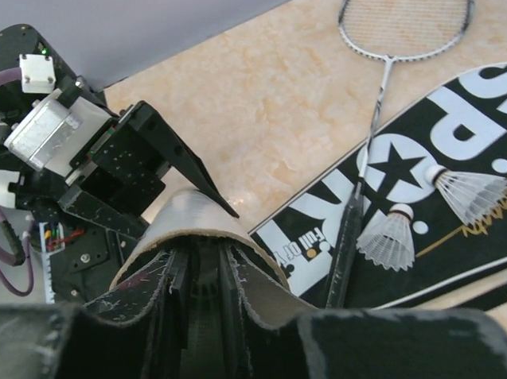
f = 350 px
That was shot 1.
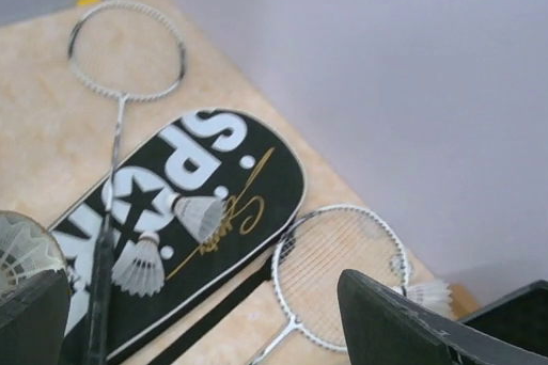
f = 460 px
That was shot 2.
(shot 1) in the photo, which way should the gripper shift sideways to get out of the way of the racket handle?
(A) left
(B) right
(A)
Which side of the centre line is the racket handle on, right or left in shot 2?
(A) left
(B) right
(A)
